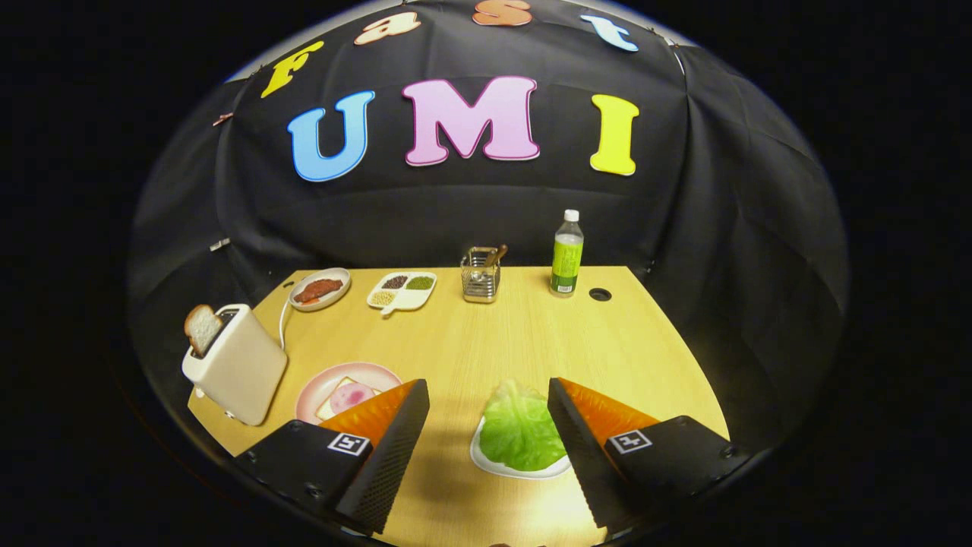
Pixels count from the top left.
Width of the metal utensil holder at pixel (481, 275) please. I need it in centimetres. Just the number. 8.5
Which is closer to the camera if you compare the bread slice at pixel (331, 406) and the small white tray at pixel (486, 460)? small white tray
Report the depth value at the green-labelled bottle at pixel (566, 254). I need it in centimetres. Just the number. 49.4
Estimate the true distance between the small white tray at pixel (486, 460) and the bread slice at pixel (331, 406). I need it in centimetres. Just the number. 23.8
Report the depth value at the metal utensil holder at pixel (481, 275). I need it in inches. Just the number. 20.7
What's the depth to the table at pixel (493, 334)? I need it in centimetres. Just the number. 46.0
